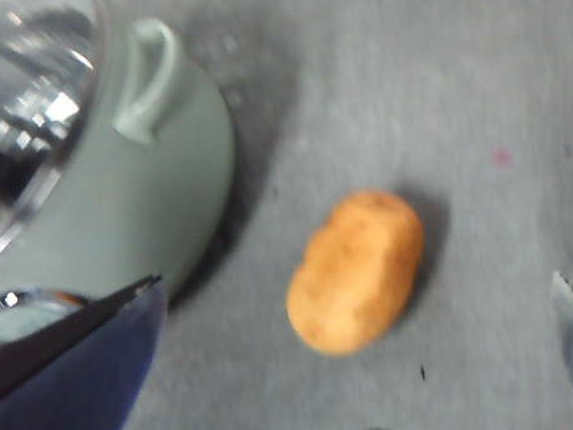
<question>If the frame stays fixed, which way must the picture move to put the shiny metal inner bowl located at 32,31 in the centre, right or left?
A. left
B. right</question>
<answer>B</answer>
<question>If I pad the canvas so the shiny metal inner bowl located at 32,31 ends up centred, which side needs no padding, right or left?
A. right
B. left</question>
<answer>A</answer>
